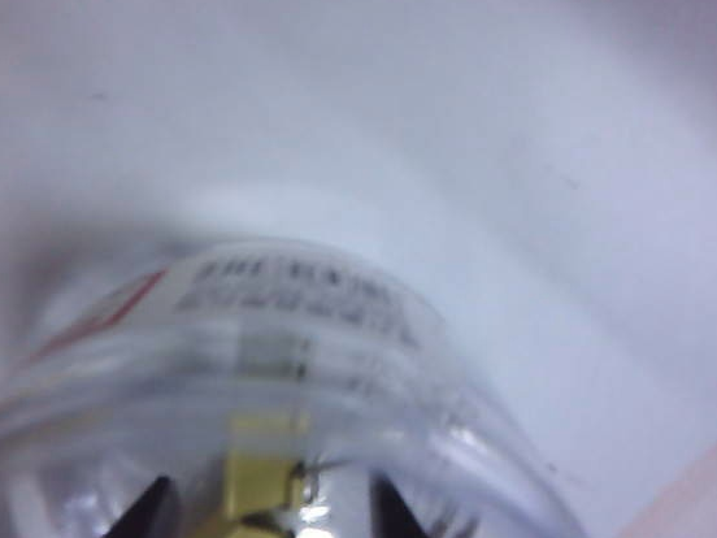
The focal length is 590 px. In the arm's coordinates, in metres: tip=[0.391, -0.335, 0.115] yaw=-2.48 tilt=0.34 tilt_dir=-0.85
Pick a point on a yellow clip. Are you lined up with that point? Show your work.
Yellow clip: pixel (264, 486)
Where the gripper would land: (290, 415)
Gap right in the picture: about -0.005 m
Gap up in the picture: about -0.015 m
Picture right, in the arm's axes = (cos(yaw), sin(yaw)) = (cos(-2.48), sin(-2.48)) = (-0.789, -0.614)
Picture up, in the arm's axes = (-sin(yaw), cos(yaw)) = (0.614, -0.789)
Move = gap right * picture right + gap up * picture up = -0.005 * (-0.789, -0.614) + (-0.015) * (0.614, -0.789) = (-0.005, 0.015) m
Target = tip + move = (0.391, -0.335) + (-0.005, 0.015) = (0.386, -0.320) m
Length of the move = sqrt((-0.005)^2 + 0.015^2) = 0.016 m
Lined up (within 0.02 m)? 0.016 < 0.02, so yes
